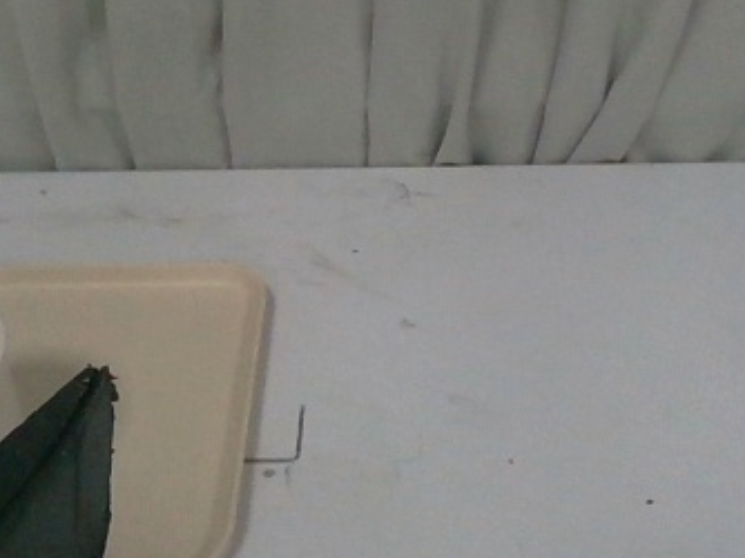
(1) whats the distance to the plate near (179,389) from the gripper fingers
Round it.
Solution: 39 centimetres.
